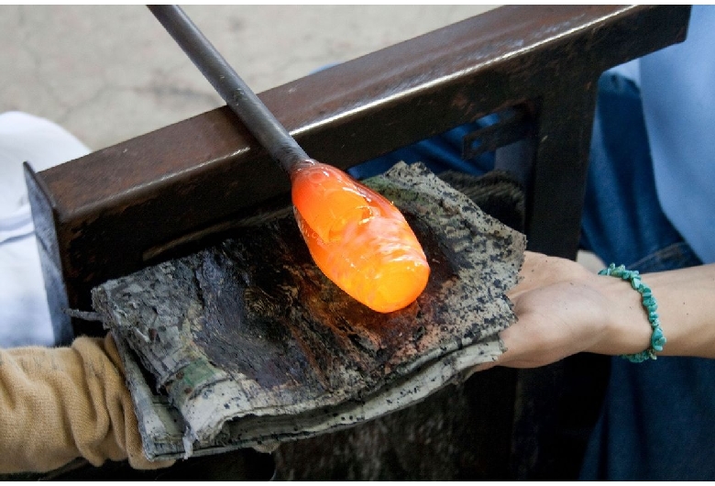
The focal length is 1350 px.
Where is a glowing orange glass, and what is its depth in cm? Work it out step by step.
Location: (358, 237)
Endpoints: (296, 168), (413, 300)
Apparent size = sqrt((413 - 296)^2 + (300 - 168)^2) = 176 px
True size ≈ 10.4 cm
Depth = focal length * true size / apparent size = 1350 * 10.4 / 176 = 79.8 cm
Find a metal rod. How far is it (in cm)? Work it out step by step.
Location: (230, 86)
Endpoints: (160, 5), (296, 161)
Apparent size = sqrt((296 - 160)^2 + (161 - 5)^2) = 207 px
True size ≈ 13.6 cm
Depth = focal length * true size / apparent size = 1350 * 13.6 / 207 = 88.7 cm
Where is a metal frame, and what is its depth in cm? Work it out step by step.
Location: (346, 134)
Endpoints: (35, 226), (681, 38)
Apparent size = sqrt((681 - 35)^2 + (226 - 38)^2) = 673 px
True size ≈ 46.5 cm
Depth = focal length * true size / apparent size = 1350 * 46.5 / 673 = 93.3 cm
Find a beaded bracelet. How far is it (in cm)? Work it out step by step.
Location: (648, 309)
Endpoints: (624, 266), (655, 358)
Apparent size = sqrt((655 - 624)^2 + (358 - 266)^2) = 97 px
True size ≈ 7.1 cm
Depth = focal length * true size / apparent size = 1350 * 7.1 / 97 = 98.8 cm
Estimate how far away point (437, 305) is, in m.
0.822
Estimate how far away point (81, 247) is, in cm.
84.6
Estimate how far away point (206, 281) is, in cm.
84.9
